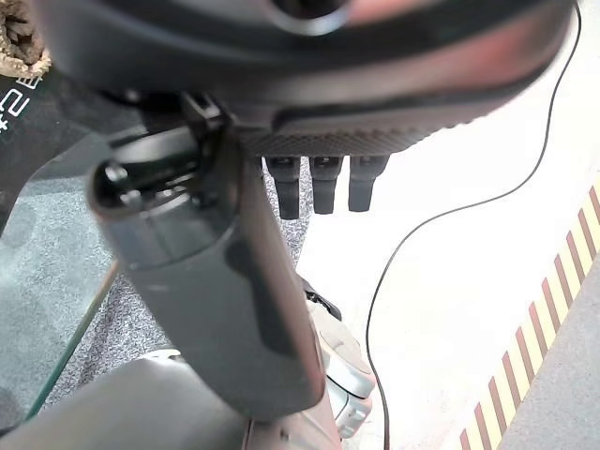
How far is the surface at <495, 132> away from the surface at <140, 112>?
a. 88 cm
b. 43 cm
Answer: a. 88 cm
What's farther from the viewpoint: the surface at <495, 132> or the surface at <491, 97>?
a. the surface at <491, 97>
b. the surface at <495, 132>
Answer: b. the surface at <495, 132>
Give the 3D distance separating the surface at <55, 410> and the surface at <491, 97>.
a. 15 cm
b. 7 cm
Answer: a. 15 cm
